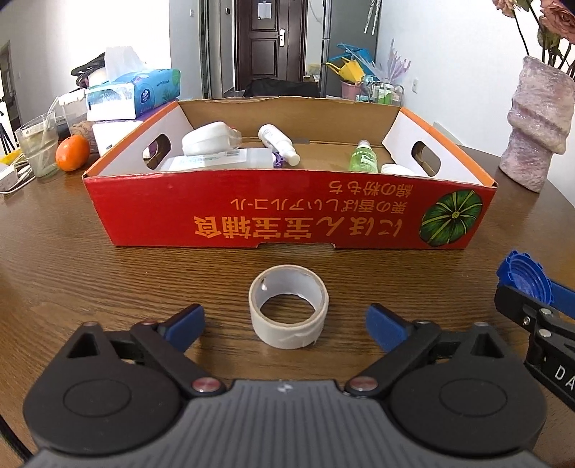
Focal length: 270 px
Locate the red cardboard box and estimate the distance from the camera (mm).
288,220, 185 millimetres
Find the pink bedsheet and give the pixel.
I'd need a view that shows the pink bedsheet, and this one doesn't.
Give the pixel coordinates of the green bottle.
364,157
